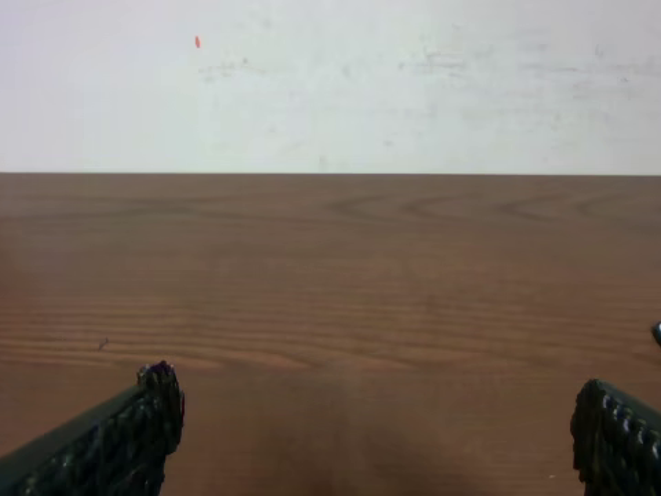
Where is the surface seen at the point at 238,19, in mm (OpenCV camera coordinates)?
(-110, -277, 555)

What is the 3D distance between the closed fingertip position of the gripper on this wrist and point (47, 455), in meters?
0.056

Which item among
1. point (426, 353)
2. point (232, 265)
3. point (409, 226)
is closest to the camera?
point (426, 353)

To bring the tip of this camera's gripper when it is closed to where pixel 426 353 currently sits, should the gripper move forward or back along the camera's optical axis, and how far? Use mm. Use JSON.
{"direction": "forward", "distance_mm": 238}

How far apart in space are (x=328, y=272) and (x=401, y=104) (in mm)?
270

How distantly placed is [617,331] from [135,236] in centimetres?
47.7

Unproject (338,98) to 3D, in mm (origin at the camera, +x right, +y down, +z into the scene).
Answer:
(11, -193, 580)

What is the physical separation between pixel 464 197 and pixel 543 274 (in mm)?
169

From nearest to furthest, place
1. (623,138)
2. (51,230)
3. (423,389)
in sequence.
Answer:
(423,389)
(51,230)
(623,138)

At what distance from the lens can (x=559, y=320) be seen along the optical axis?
0.352 m

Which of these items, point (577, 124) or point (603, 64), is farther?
point (577, 124)

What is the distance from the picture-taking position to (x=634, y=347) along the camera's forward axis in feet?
1.050

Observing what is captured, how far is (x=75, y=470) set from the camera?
2.91 inches

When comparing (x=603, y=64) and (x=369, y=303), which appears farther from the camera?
(x=603, y=64)

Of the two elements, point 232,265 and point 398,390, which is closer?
point 398,390

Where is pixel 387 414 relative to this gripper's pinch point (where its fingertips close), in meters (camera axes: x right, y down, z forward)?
(0.029, 0.075, 0.196)

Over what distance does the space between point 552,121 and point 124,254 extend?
53.6 centimetres

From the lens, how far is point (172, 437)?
0.100 meters

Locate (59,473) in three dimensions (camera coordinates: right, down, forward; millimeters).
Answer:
(-40, 34, 71)

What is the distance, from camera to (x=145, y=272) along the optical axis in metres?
0.446

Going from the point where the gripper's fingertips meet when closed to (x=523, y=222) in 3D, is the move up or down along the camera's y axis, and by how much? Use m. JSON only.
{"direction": "up", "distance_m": 0.063}

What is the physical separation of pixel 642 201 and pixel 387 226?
0.325 metres

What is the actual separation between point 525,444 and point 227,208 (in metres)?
0.413

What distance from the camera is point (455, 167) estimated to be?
608mm

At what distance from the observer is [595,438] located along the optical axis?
8.8 centimetres

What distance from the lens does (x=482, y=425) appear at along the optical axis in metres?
0.277

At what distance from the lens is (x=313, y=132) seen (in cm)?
60.7
